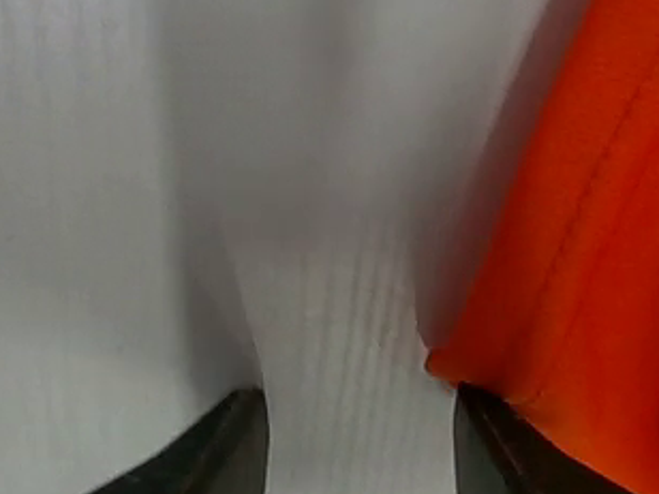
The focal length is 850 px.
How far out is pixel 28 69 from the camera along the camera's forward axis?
11.8 centimetres

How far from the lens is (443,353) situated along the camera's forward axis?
5.67 inches

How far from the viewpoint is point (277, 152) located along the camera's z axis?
5.01 inches

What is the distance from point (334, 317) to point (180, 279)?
0.087 feet

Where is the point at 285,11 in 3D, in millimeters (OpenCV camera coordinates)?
(-6, -32, 117)

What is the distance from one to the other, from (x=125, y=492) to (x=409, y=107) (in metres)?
0.067

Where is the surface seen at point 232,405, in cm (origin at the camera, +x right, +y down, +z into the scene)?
(-1.5, 2.4, 12.9)

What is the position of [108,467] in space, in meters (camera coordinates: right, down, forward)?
(-0.041, 0.041, 0.157)

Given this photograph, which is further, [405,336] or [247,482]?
[405,336]

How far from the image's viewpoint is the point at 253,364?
0.482 feet

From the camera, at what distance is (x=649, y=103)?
0.117 m

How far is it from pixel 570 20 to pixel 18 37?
0.076 meters

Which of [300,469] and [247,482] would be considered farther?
[300,469]

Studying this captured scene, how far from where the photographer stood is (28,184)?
0.127m

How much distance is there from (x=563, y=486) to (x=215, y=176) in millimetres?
68

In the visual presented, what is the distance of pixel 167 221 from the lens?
0.132 metres

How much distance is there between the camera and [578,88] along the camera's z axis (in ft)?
0.392

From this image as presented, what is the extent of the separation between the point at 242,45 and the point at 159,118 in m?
0.016

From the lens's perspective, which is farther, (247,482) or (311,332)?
(311,332)

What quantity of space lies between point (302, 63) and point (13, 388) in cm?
7.6

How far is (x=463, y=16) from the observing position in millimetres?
119
